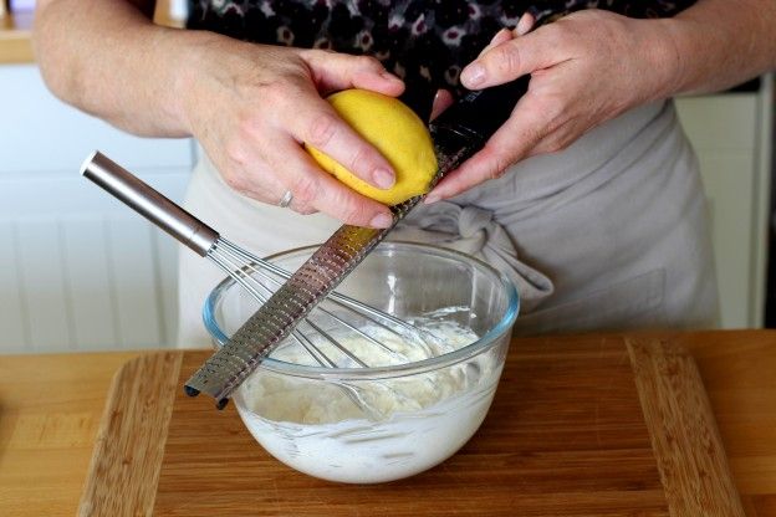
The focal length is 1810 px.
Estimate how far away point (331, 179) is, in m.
1.103
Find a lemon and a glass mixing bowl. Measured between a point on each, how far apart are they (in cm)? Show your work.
Lemon: at (386, 139), depth ≈ 110.9 cm
Glass mixing bowl: at (388, 394), depth ≈ 109.7 cm
Offset across the image ≈ 15.5 cm
Depth offset = 110.9 - 109.7 = 1.2 cm
Total distance = sqrt(offset across the image^2 + depth offset^2) = sqrt(15.5^2 + 1.2^2) = 15.5 cm
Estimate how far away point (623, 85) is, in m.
1.236
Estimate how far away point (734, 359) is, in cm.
128.3
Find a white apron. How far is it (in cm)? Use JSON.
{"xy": [532, 233], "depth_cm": 137.5}
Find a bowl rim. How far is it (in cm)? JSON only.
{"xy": [388, 369], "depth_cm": 106.4}
